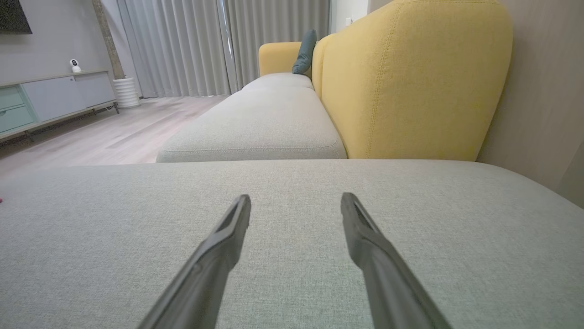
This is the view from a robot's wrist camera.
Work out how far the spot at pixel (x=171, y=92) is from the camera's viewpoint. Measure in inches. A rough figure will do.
145 inches
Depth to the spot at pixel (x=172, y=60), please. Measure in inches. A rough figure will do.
137 inches
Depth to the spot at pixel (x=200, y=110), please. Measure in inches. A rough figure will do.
107 inches
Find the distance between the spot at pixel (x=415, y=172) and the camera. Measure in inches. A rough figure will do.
15 inches
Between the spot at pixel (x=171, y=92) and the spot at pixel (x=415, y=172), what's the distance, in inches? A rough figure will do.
167 inches
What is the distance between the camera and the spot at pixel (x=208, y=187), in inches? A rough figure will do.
13 inches
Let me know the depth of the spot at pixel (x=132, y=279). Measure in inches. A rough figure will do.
8 inches
